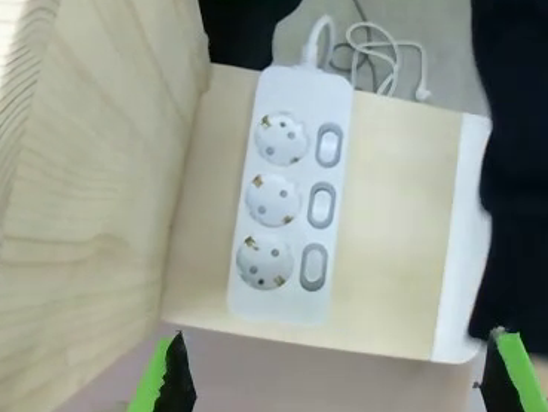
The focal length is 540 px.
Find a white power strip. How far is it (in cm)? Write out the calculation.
Location: (294, 159)
Opposite edges: (275, 320), (305, 69)
Span in pixels = √((305 − 275)² + (320 − 69)²) = 253 px
Physical span ≈ 17.4 cm
Depth = focal length × physical span / span in pixels = 540 × 17.4 / 253 = 37.1 cm
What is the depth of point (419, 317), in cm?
40.3
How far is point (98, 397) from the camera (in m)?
0.41
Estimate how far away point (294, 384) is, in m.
0.43
